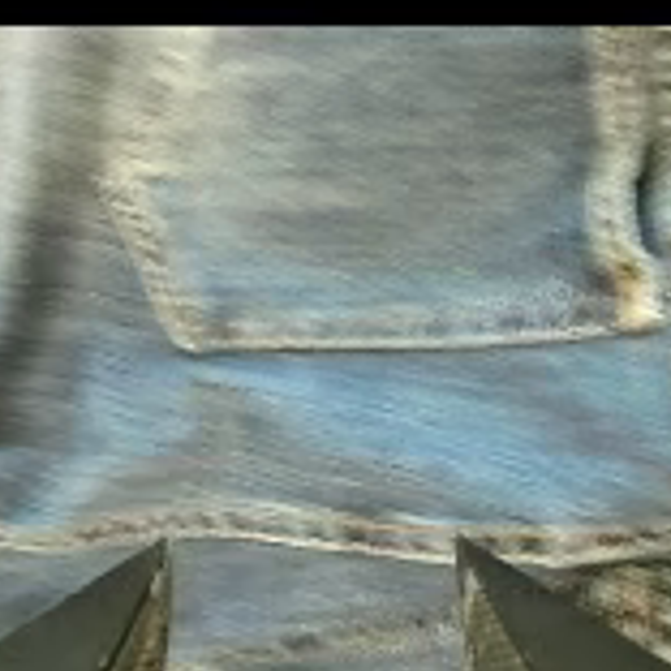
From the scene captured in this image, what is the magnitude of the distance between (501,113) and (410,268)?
4.8cm

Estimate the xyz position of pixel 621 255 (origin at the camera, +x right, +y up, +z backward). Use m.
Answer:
(0.077, 0.021, -0.274)

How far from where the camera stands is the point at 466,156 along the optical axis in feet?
0.921

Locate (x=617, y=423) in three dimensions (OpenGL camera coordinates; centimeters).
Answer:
(7.5, -2.4, -26.7)

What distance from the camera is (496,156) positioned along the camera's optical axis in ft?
0.918

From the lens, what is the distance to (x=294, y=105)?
29.0 centimetres

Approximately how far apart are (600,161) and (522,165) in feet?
0.066

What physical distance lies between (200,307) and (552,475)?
11.5 cm

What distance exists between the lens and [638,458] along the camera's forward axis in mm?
263

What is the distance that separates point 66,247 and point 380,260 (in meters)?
0.099

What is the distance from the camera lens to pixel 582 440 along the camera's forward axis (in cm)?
26.7

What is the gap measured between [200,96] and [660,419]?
0.159m

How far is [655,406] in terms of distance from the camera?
266mm

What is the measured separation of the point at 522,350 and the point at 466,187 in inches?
1.88

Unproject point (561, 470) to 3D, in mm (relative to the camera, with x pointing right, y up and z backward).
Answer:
(60, -36, -265)

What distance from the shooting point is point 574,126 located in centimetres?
27.8

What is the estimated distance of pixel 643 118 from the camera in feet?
0.903

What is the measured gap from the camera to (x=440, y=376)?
0.917ft
